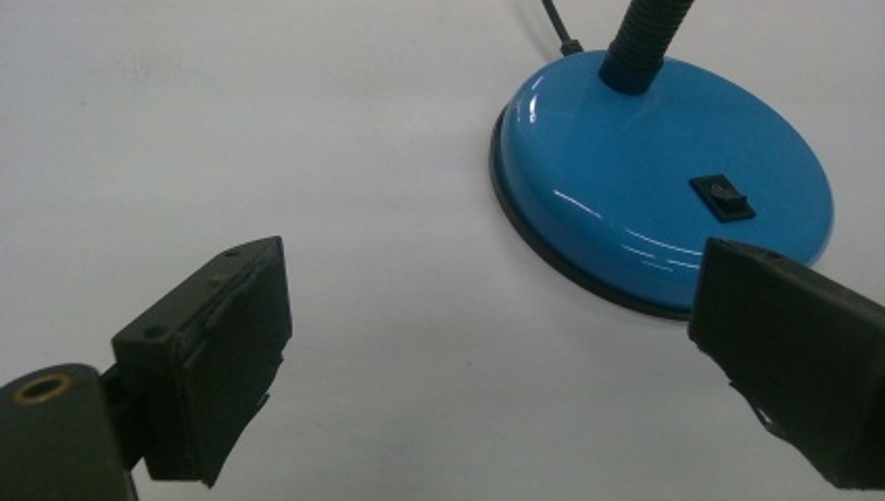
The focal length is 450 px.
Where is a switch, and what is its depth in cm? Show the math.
Position in the image: (721, 197)
Opposite edges: (705, 175), (739, 218)
Apparent span = sqrt((739 - 705)**2 + (218 - 175)**2) = 55 px
True span ~ 2.0 cm
Distance from the camera = focal length * true span / apparent span = 450 * 2.0 / 55 = 16.4 cm
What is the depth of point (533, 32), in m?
0.27
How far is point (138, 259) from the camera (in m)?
0.16
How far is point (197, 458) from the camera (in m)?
0.06
